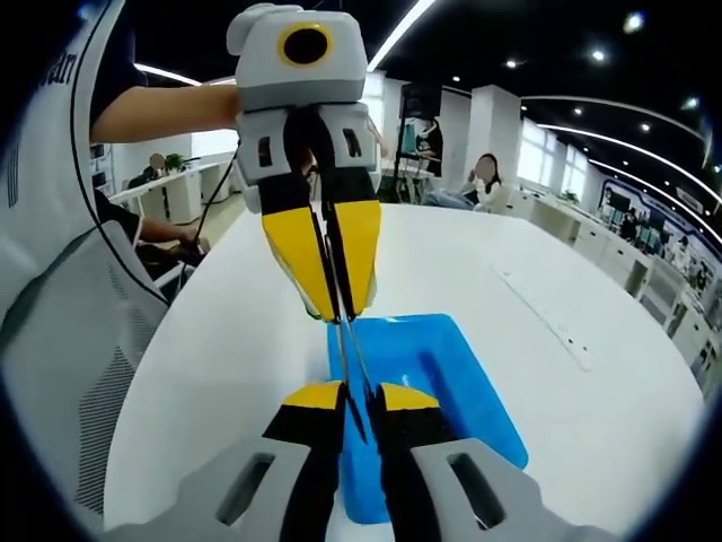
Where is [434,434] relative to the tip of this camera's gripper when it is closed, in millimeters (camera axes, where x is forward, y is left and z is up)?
(-64, -19, 11)

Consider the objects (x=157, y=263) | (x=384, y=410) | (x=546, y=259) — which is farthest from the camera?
(x=157, y=263)

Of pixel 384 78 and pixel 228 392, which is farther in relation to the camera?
pixel 384 78

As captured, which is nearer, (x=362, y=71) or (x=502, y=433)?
(x=362, y=71)

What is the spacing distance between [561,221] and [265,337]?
3.387m

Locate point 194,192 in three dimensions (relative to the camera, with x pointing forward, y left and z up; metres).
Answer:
(2.648, 2.412, 1.204)

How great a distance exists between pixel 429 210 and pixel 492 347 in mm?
634

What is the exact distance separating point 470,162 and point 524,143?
161.0 cm

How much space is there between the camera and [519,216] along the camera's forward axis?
2696mm

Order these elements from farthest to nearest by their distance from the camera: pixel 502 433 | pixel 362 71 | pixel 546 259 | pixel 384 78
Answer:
1. pixel 384 78
2. pixel 546 259
3. pixel 502 433
4. pixel 362 71

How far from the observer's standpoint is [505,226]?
766 millimetres

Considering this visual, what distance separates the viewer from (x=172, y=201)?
2.451m

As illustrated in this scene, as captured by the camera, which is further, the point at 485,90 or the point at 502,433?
the point at 485,90

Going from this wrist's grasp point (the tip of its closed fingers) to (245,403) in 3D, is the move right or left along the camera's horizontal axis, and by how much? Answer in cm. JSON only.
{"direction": "left", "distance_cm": 11.1}

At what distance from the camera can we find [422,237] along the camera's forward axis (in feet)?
1.836

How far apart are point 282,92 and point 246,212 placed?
0.647 metres

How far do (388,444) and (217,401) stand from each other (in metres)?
0.192

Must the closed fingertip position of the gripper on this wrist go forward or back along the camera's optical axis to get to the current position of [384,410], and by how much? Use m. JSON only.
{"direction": "back", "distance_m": 0.044}

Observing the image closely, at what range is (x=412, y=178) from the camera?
7.213ft

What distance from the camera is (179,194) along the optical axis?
2.440 meters

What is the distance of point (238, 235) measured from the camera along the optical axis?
1.644 ft

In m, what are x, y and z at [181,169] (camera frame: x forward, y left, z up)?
(2.650, 2.843, 1.667)

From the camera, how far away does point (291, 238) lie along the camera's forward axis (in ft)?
0.298

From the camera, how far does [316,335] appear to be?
264mm

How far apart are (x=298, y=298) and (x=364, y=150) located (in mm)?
245

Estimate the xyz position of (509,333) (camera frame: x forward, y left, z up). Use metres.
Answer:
(0.282, -0.205, -0.080)

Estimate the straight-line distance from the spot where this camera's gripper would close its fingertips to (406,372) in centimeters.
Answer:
11.5
